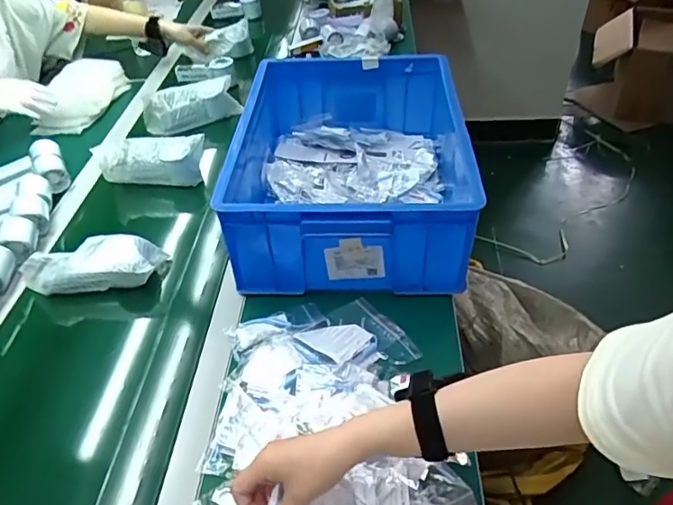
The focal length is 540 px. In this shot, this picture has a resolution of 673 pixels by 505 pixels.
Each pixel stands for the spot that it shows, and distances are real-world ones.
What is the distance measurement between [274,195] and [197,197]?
0.625ft

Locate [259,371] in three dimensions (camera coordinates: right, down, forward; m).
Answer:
(-0.093, 0.143, 0.647)

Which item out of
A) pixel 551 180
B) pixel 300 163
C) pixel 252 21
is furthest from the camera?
pixel 551 180

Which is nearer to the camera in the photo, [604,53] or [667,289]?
[667,289]

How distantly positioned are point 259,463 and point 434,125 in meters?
0.764

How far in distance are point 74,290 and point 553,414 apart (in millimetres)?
678

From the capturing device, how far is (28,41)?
125.9 centimetres

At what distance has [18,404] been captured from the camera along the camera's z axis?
94.6 centimetres

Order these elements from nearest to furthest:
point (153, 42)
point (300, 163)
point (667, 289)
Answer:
point (300, 163) → point (153, 42) → point (667, 289)

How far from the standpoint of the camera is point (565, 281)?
1849 millimetres

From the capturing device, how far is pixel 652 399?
0.270 metres

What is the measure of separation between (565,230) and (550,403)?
1.609 m

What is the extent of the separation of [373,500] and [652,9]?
2443mm

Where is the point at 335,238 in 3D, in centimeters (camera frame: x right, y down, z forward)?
(-0.1, -1.8, 68.9)

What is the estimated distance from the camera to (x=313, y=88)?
1.028 meters

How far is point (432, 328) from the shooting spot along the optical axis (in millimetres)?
721

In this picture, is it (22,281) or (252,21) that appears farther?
(252,21)

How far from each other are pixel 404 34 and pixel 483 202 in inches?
36.75

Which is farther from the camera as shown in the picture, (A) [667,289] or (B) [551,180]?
(B) [551,180]

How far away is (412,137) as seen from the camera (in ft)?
3.433

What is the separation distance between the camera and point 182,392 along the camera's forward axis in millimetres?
661

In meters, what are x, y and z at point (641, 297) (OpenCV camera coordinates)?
(1.062, 0.155, 1.862)

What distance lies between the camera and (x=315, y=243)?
0.711 meters
